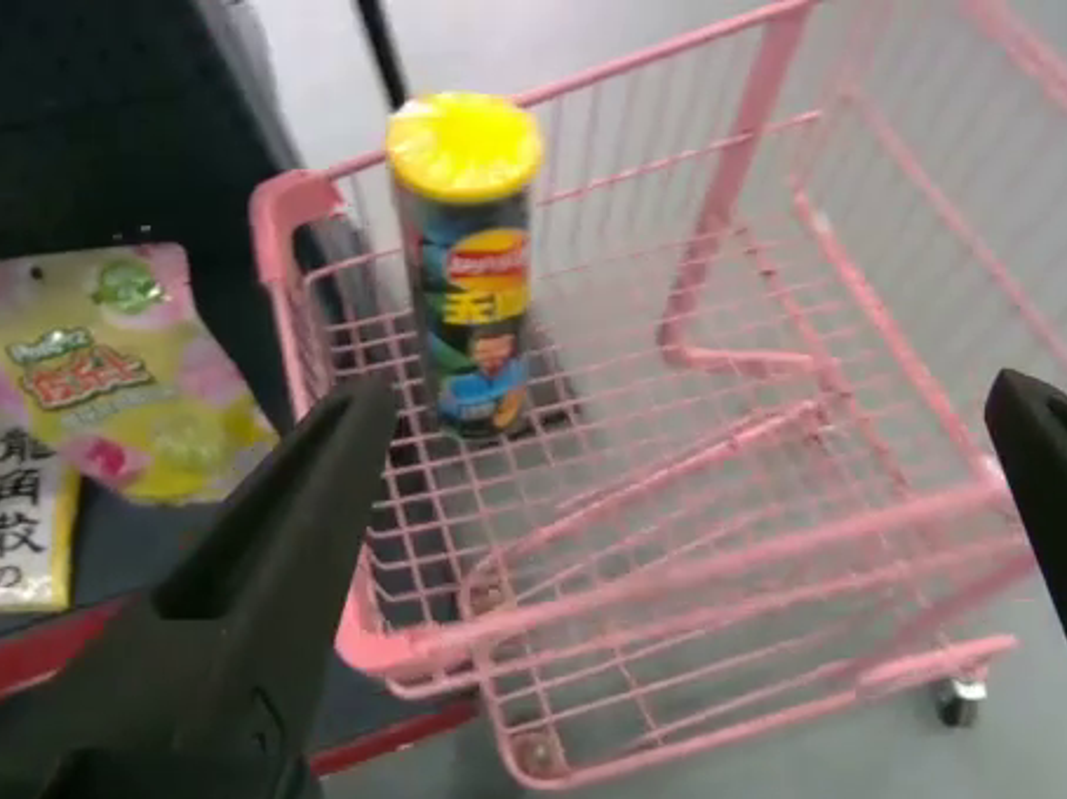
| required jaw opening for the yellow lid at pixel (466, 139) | 6.8 centimeters |
